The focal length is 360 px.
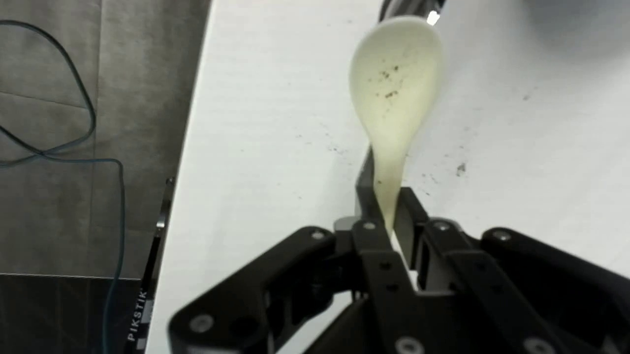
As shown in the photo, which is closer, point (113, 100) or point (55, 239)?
point (113, 100)

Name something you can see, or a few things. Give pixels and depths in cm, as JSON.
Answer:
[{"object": "cream-white spoon", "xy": [397, 78], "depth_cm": 14.3}]

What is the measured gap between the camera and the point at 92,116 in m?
1.062

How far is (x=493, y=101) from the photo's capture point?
0.297 meters

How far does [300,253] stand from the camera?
109mm

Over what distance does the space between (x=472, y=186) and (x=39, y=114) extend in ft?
3.848

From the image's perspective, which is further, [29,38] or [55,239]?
[55,239]

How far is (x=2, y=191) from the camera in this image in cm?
112.8

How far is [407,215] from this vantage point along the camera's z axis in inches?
5.74

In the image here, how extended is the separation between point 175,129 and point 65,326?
42.41 inches

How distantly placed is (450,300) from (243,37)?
19.3 centimetres

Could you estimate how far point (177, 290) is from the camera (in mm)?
341

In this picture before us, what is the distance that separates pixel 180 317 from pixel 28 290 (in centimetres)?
172.7

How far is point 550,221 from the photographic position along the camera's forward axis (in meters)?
0.419

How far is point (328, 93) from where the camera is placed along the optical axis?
258 millimetres

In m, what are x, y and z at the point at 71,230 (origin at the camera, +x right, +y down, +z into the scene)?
(-0.866, 0.184, 1.270)

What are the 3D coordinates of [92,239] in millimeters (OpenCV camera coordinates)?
(-817, 222, 1311)
